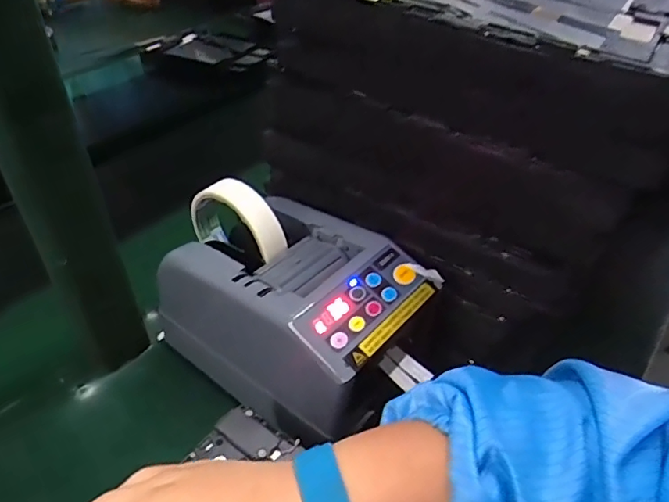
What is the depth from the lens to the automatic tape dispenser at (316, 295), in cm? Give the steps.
Edge pixels: (159, 266), (396, 389)
Real size across the line of sight ≈ 19.5 cm
Size in pixels = √((396 − 159)² + (389 − 266)²) = 267 px
Focal length ≈ 530 px
Depth = focal length × real size ÷ size in pixels = 530 × 19.5 ÷ 267 = 38.7 cm
